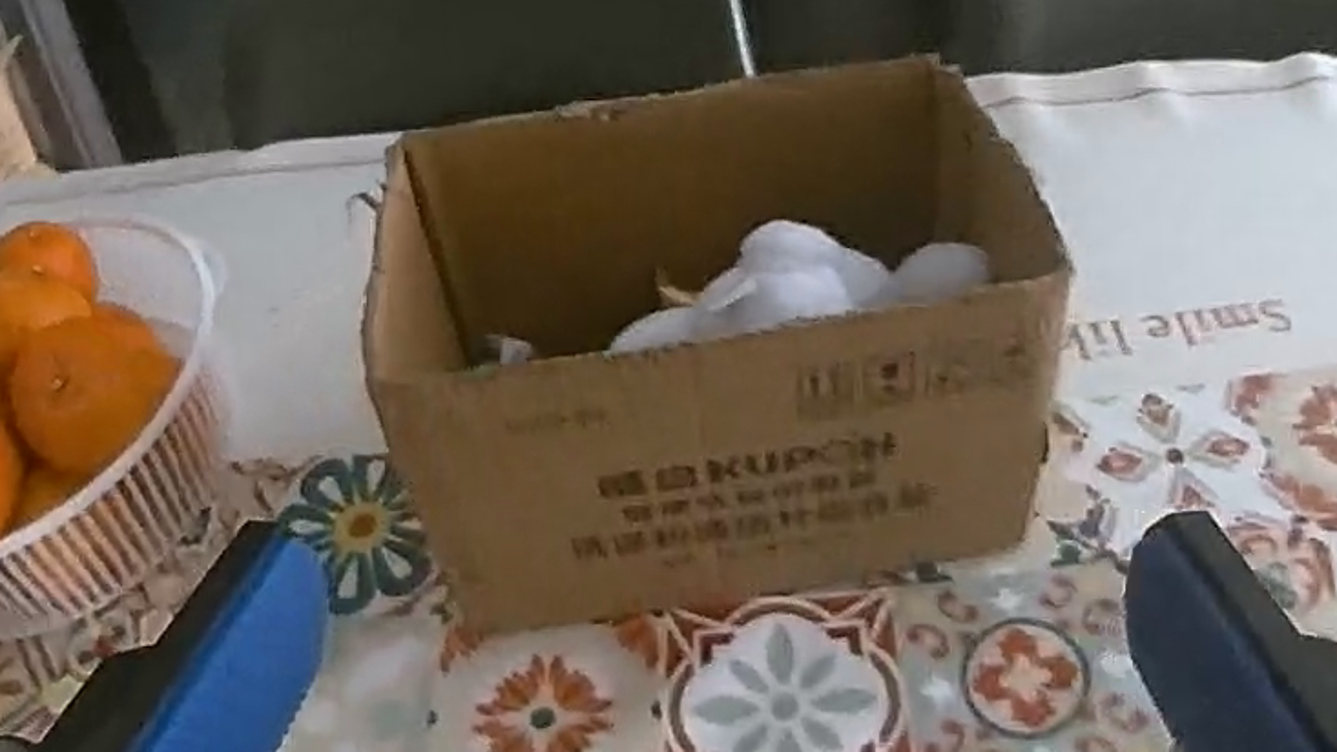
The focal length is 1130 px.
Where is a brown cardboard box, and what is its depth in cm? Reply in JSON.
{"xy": [577, 482], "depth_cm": 37.8}
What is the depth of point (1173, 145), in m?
0.666
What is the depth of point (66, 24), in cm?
165.2
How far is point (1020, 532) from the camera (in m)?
0.436
